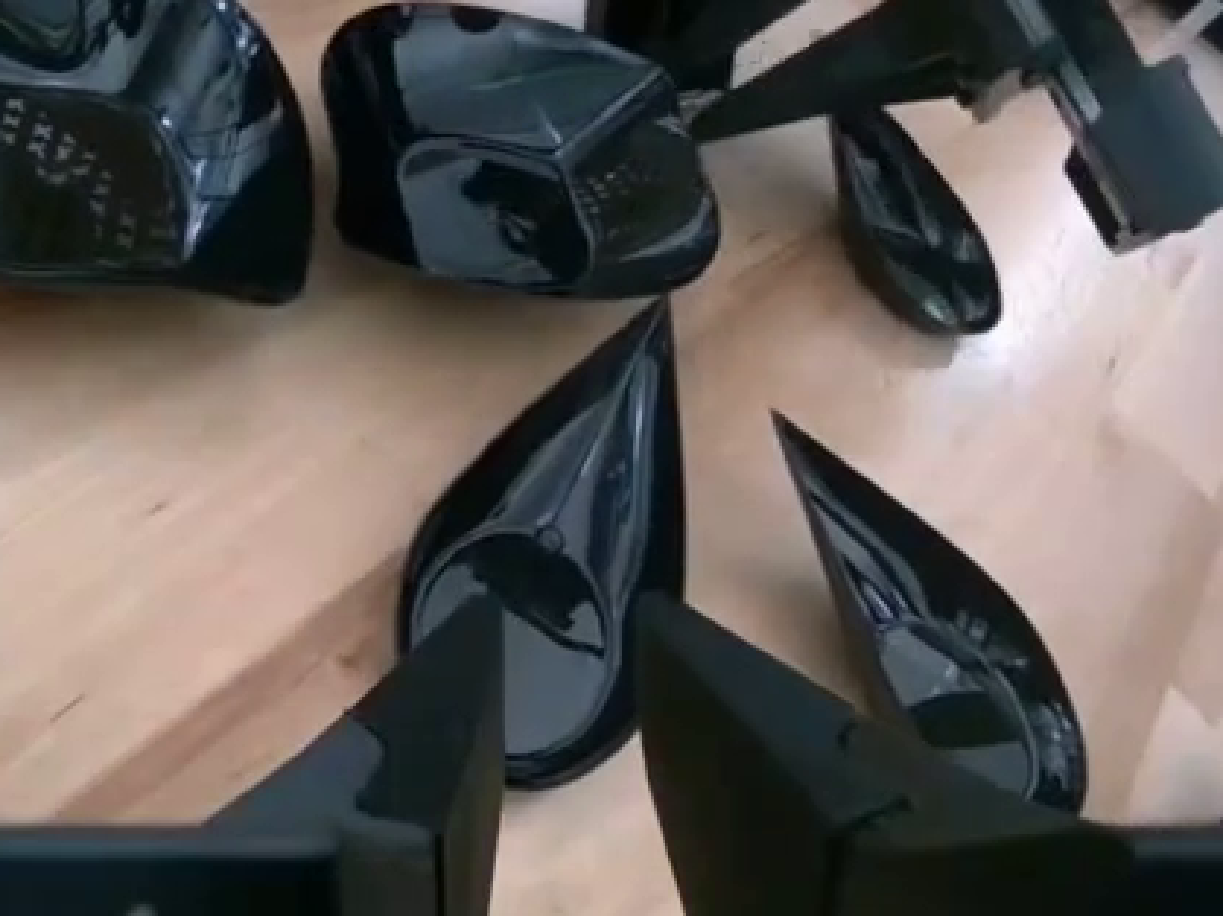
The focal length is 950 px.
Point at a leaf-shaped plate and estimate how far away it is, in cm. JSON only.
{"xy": [523, 182], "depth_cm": 20.0}
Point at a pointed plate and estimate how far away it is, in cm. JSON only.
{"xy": [953, 651], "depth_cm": 18.8}
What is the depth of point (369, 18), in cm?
19.6
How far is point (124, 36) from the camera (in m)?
0.172
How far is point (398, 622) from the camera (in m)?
0.159
